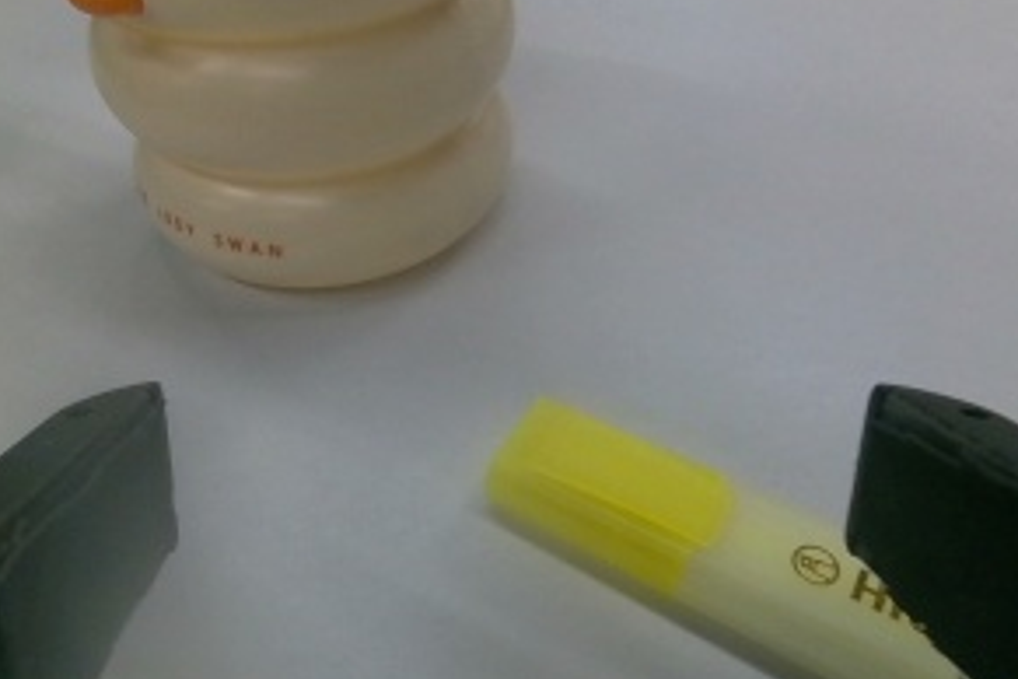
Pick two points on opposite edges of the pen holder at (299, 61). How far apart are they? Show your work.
Actual size ≈ 9.5 cm
Opposite edges: (117, 115), (505, 115)
Size in the image = 505 − 117 = 388 px
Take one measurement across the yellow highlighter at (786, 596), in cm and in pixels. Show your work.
Actual size ≈ 2.5 cm
Opposite edges: (752, 658), (824, 530)
Size in the image = √((824 − 752)² + (658 − 530)²) = 147 px
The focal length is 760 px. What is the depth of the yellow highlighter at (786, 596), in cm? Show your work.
Depth = focal length × actual size / size in the image = 760 × 2.5 / 147 = 12.9 cm
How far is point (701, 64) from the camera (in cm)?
26.9
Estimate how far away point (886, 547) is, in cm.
8.4
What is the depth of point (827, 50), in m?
0.271
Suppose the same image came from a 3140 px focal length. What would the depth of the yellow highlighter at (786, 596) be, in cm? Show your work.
Depth = focal length × actual size / size in the image = 3140 × 2.5 / 147 = 53.4 cm
